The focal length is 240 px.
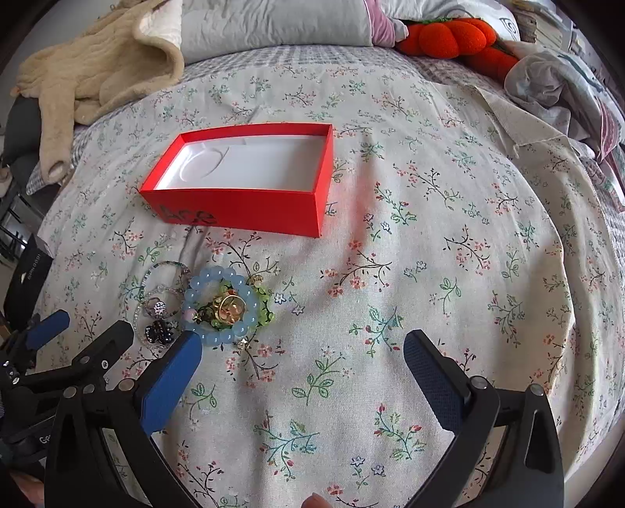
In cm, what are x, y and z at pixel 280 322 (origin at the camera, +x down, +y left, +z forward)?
(4.5, 1.9, 18.0)

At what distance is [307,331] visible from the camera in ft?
0.568

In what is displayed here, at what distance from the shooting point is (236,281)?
0.188 meters

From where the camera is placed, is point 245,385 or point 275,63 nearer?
point 245,385

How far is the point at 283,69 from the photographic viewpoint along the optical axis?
345 mm

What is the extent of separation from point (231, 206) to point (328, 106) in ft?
0.929

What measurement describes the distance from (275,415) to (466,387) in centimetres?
12.7

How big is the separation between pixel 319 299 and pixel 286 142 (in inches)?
5.97

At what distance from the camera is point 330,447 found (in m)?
0.129

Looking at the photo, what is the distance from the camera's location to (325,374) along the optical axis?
156 millimetres

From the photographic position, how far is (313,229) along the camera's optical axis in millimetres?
199

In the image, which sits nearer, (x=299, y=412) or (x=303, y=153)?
(x=299, y=412)

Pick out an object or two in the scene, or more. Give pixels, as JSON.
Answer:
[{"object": "grey pillow", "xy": [273, 27]}, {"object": "orange plush", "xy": [449, 37]}, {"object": "light blue bead bracelet", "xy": [191, 293]}, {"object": "beige fleece garment", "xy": [90, 78]}]

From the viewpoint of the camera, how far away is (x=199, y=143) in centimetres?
23.3

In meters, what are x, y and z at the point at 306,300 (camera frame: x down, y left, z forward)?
(0.028, -0.001, 0.186)

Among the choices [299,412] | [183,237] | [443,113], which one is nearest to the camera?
[299,412]

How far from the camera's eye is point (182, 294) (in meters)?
0.205

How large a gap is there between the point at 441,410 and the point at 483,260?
0.579 ft
